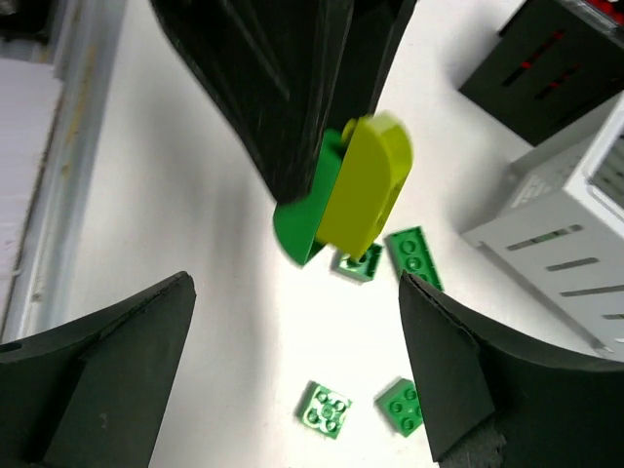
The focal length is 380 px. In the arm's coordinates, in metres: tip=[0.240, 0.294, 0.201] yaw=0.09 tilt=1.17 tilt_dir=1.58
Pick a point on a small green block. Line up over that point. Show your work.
Small green block: at (400, 404)
Where the gripper would land: (264, 316)
Gap right in the picture ≈ 0.109 m
Gap up in the picture ≈ -0.069 m
Picture right, in the arm's axes = (cos(yaw), sin(yaw)) = (cos(0.09), sin(0.09)) = (0.996, 0.090)
Picture up, in the arm's axes = (-sin(yaw), cos(yaw)) = (-0.090, 0.996)
Move = gap right × picture right + gap up × picture up = 0.109 × (0.996, 0.090) + (-0.069) × (-0.090, 0.996) = (0.115, -0.059) m
New position = tip + move = (0.240, 0.294) + (0.115, -0.059) = (0.355, 0.235) m
Distance to move = √(0.115² + (-0.059)²) = 0.129 m
Lined up to begin with (within 0.02 m)? 0.129 ≥ 0.02, so no
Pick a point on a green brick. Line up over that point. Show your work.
Green brick: at (410, 255)
Where the gripper would land: (264, 316)
Gap right in the picture ≈ 0.131 m
Gap up in the picture ≈ 0.056 m
Picture right, in the arm's axes = (cos(yaw), sin(yaw)) = (cos(0.09), sin(0.09)) = (0.996, 0.090)
Picture up, in the arm's axes = (-sin(yaw), cos(yaw)) = (-0.090, 0.996)
Move = gap right × picture right + gap up × picture up = 0.131 × (0.996, 0.090) + 0.056 × (-0.090, 0.996) = (0.125, 0.068) m
New position = tip + move = (0.240, 0.294) + (0.125, 0.068) = (0.365, 0.362) m
Distance to move = √(0.125² + 0.068²) = 0.142 m
Lined up to begin with (within 0.02 m)? 0.142 ≥ 0.02, so no
